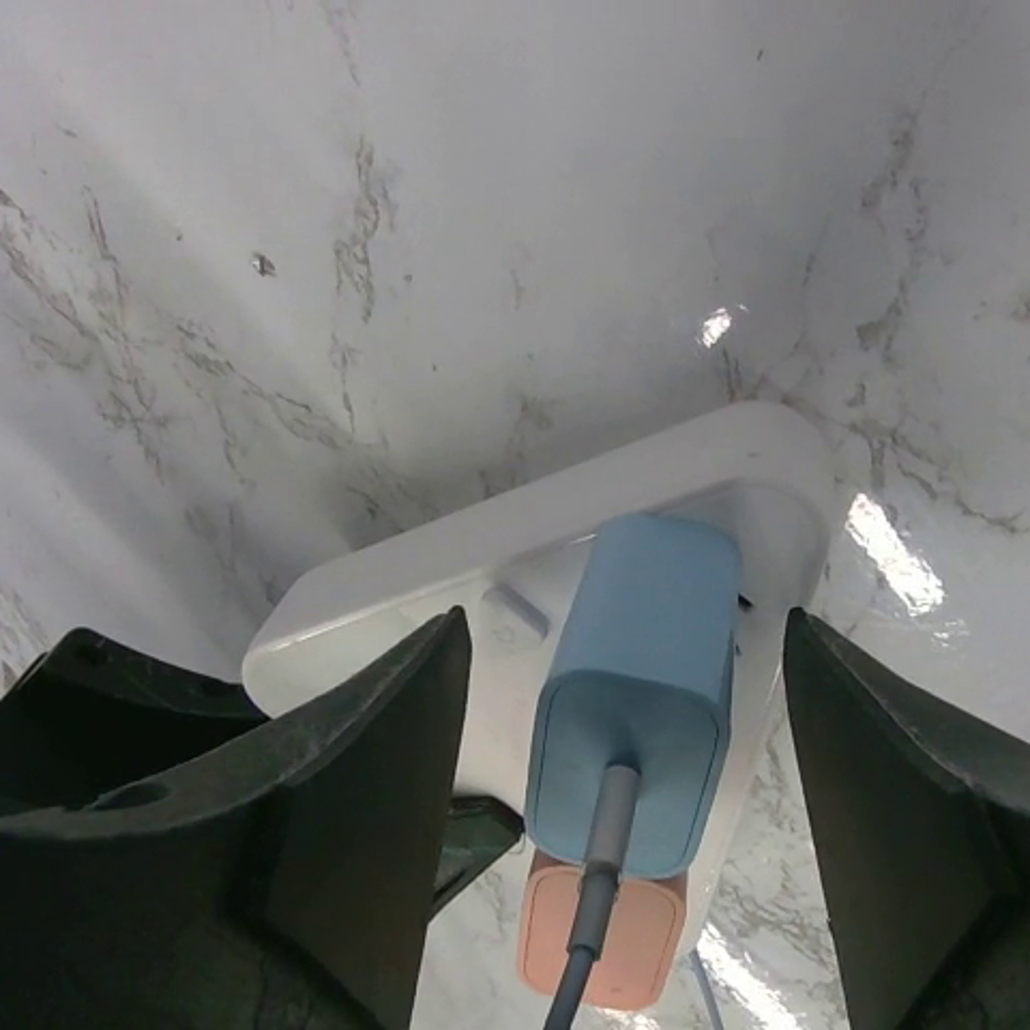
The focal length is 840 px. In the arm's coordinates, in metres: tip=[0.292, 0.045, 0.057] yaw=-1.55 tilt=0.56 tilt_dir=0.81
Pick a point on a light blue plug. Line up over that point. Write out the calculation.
Light blue plug: pixel (636, 687)
Spot straight below the gripper: (624, 633)
Offset right in the image ≈ 0.012 m
Offset up in the image ≈ 0.010 m, after correcting for the viewing angle (in raw pixels, the point is below the landing spot)
Image right, in the arm's axes = (cos(yaw), sin(yaw)) = (cos(-1.55), sin(-1.55)) = (0.021, -1.000)
Image up, in the arm's axes = (-sin(yaw), cos(yaw)) = (1.000, 0.021)
Move = offset right × image right + offset up × image up = 0.012 × (0.021, -1.000) + 0.010 × (1.000, 0.021) = (0.010, -0.012) m
New position = tip + move = (0.292, 0.045) + (0.010, -0.012) = (0.302, 0.033) m
Length of the move = √(0.010² + (-0.012)²) = 0.016 m
Lined up before moving (within 0.02 m)? 0.016 < 0.02, so yes
